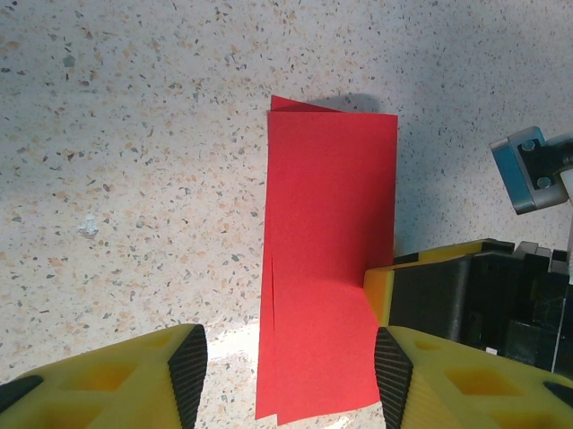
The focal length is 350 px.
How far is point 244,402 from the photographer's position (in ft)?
0.661

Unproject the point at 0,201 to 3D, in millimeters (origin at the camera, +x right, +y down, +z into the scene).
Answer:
(-113, -5, 137)

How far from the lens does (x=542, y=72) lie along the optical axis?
36.2 centimetres

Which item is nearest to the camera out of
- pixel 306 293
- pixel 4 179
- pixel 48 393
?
pixel 48 393

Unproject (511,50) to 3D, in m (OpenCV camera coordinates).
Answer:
(0.214, -0.156, 0.327)

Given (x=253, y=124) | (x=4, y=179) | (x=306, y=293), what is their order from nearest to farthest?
(x=4, y=179)
(x=253, y=124)
(x=306, y=293)

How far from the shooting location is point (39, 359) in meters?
0.147

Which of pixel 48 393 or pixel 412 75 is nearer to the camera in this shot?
pixel 48 393

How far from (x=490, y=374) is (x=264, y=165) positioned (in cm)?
15.3

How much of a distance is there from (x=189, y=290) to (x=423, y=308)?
120 mm

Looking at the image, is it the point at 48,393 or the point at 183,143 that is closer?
the point at 48,393

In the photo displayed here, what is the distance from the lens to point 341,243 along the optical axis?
0.735 ft

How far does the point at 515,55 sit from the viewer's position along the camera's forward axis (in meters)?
0.331

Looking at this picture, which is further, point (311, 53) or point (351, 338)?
point (351, 338)

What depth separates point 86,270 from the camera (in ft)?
0.505

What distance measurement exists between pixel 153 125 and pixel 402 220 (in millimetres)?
185

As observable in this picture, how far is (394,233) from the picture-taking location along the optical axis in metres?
0.258

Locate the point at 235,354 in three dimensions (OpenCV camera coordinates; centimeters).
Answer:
(-2.9, 7.9, 19.6)

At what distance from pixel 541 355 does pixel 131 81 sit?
0.214m

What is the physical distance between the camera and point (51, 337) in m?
0.149

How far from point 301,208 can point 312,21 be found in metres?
0.112

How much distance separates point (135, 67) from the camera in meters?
0.159

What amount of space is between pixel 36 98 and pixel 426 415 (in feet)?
0.559
